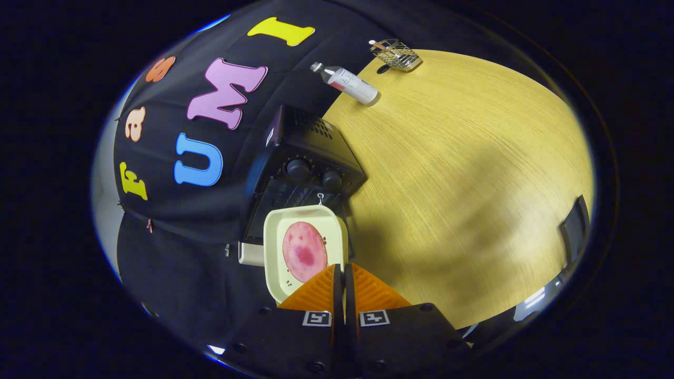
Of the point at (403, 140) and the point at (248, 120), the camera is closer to the point at (403, 140).
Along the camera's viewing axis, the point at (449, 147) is 0.21 m out.
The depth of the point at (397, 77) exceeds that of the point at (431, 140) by 0.08 m.
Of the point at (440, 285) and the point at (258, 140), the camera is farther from the point at (258, 140).
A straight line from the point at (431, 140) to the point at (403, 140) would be 0.06 m long.
